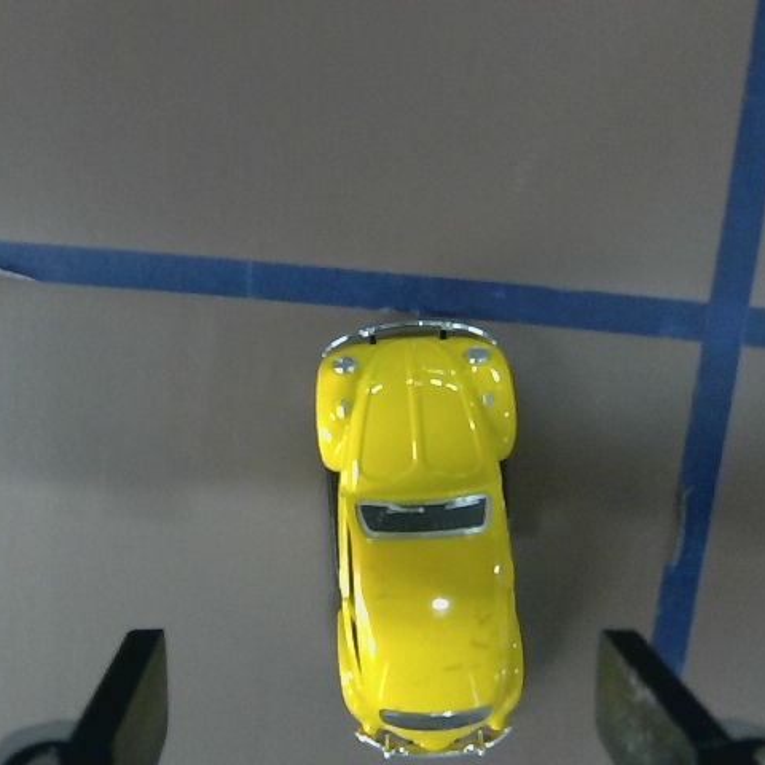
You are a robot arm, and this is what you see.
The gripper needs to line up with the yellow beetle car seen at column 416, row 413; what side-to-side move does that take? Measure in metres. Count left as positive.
-0.009
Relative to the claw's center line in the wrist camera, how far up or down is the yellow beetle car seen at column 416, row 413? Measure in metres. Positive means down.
-0.050
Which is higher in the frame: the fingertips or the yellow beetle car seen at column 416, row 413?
the yellow beetle car seen at column 416, row 413
